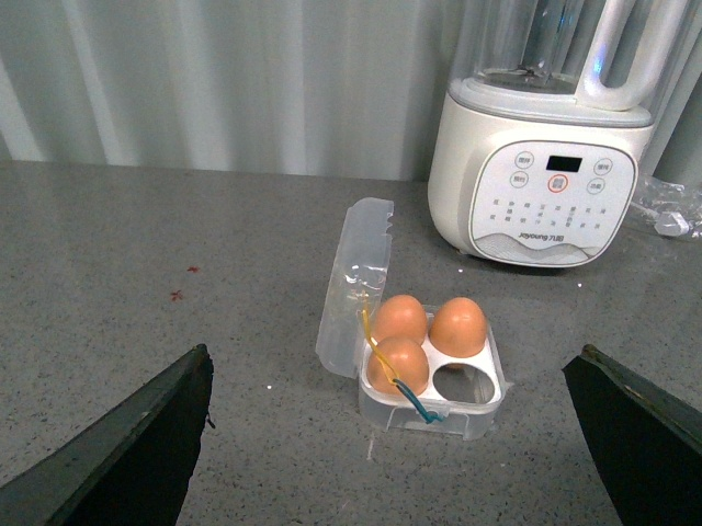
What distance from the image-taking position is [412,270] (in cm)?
48.6

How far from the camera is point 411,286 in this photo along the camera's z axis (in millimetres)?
459

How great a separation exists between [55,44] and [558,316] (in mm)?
746

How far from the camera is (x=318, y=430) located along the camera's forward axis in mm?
298

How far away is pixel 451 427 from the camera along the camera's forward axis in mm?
292

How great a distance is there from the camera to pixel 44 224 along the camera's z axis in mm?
543

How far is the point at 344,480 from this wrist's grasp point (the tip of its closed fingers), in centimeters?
19.8

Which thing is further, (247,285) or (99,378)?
(247,285)

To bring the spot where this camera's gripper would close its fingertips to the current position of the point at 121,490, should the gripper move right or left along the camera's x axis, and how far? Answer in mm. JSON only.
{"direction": "left", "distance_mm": 44}

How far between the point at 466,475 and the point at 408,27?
21.78 inches

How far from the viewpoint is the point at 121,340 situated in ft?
1.200

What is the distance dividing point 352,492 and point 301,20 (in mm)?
580

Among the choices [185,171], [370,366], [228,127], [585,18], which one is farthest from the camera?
[185,171]

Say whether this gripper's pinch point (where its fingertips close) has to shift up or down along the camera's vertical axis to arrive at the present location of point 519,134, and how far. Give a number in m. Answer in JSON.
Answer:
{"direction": "up", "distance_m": 0.144}

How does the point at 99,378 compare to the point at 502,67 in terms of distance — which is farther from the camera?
the point at 502,67

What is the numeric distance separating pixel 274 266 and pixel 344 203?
207 mm

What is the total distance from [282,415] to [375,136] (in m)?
0.473

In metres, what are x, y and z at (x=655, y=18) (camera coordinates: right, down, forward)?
(0.259, -0.214, 0.370)

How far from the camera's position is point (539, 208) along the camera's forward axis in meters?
0.422

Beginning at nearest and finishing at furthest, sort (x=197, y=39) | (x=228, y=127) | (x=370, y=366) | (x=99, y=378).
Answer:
(x=370, y=366)
(x=99, y=378)
(x=197, y=39)
(x=228, y=127)

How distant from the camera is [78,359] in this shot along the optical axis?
1.128 feet

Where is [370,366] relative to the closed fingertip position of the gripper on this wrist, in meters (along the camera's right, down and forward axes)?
(0.004, 0.043, 0.190)

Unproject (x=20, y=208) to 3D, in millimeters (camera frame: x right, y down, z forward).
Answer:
(-441, -81, 579)

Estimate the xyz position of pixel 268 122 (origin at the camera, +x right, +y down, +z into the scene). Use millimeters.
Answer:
(-124, -221, 656)

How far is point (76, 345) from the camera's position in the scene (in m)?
0.359

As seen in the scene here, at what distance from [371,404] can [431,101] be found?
487 mm
